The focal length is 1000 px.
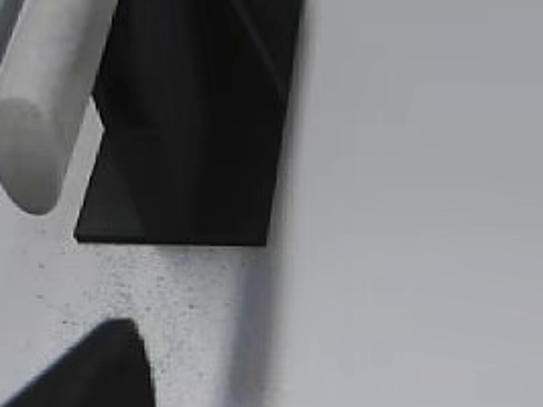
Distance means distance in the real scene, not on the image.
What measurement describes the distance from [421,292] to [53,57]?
18.2 centimetres

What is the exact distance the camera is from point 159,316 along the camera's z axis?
40.7cm

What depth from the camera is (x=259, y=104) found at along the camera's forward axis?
46.0 centimetres

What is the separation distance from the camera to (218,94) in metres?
0.447

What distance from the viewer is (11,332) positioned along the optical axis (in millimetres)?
411

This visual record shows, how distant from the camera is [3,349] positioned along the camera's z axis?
0.407m

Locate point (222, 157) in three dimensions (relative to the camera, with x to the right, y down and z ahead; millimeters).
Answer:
(-21, -20, 445)

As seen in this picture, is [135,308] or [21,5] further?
[21,5]

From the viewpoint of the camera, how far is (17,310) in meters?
0.416

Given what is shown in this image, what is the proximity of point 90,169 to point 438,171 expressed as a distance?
0.498ft

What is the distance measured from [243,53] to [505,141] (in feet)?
0.401

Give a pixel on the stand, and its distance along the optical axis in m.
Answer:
[198,41], 0.416 m

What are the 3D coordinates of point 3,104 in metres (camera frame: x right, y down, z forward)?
(-0.068, -0.025, 0.270)

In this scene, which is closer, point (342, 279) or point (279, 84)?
point (342, 279)

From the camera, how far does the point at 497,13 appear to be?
0.485 metres

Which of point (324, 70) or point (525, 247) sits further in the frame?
point (324, 70)

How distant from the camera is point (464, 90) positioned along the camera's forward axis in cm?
45.8

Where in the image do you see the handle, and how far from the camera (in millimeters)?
(59, 70), 282 millimeters

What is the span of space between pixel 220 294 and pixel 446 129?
0.126m
